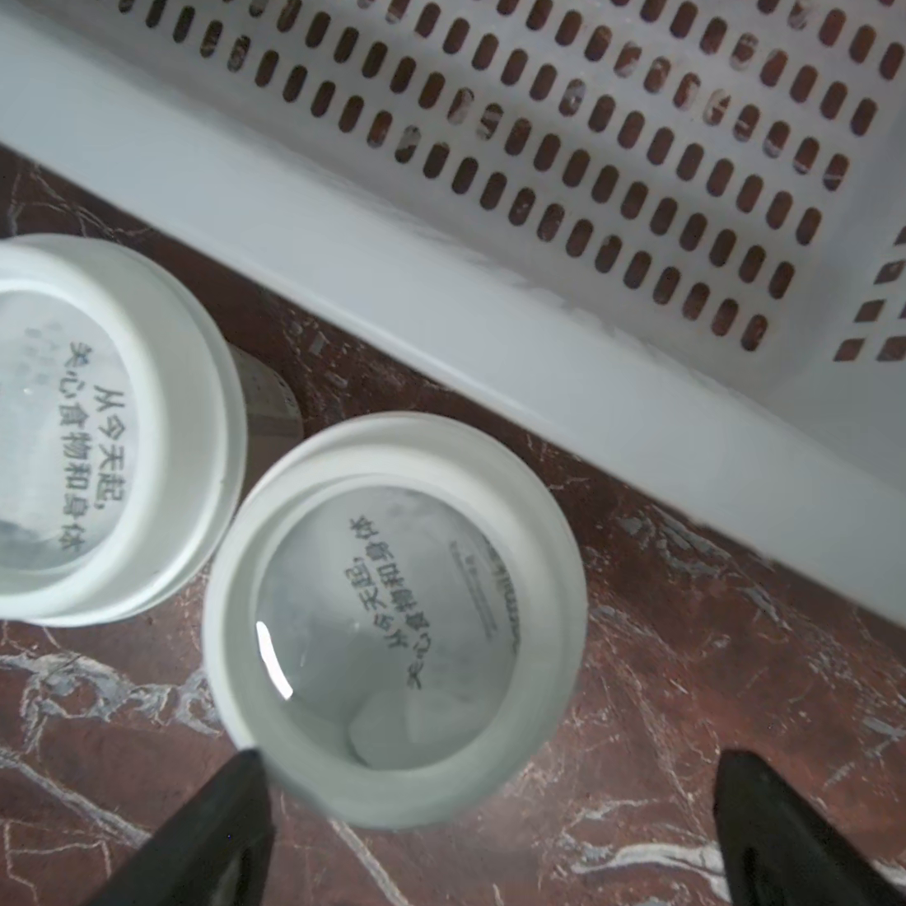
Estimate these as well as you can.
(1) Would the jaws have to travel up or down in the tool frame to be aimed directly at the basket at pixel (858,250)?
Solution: Up.
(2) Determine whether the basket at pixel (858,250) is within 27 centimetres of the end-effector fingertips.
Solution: Yes.
